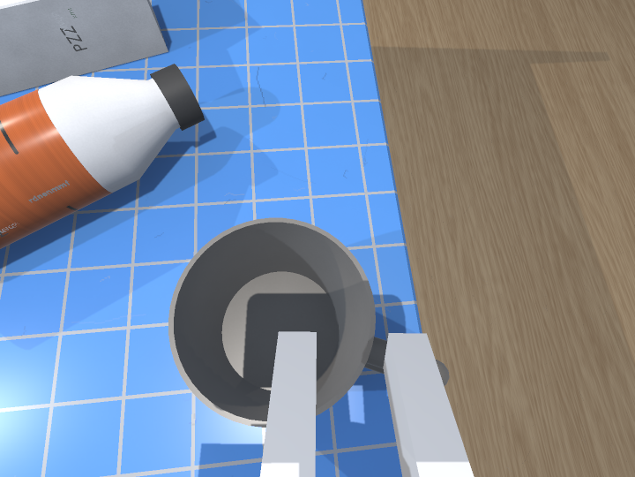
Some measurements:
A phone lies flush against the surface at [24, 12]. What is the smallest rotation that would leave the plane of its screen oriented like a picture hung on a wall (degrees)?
~0°

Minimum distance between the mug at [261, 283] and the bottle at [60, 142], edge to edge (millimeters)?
~69mm

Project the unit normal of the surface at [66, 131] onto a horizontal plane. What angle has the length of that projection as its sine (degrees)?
~29°

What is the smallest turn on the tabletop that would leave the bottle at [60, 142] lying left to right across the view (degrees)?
~33°

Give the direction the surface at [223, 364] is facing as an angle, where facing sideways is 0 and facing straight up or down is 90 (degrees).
~8°

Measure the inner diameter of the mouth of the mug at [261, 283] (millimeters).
~68mm

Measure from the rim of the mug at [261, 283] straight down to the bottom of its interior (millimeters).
~54mm

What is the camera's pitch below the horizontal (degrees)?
~71°

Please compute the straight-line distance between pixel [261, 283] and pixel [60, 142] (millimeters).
~106mm

